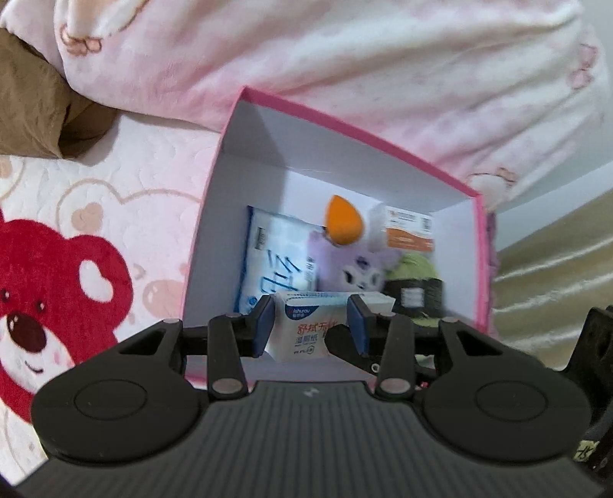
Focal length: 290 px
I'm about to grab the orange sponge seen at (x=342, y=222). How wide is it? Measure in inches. I'd put it at 1.5 inches.
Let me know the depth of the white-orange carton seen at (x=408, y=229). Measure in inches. Looks like 13.0 inches.
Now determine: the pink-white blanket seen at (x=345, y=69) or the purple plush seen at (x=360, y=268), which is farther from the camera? It's the purple plush.
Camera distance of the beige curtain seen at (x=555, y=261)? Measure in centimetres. Roughly 50.5 centimetres from the viewpoint.
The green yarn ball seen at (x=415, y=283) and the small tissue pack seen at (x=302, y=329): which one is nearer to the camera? That would be the small tissue pack.
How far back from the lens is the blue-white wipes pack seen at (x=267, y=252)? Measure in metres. Roughly 0.264 metres from the viewpoint.
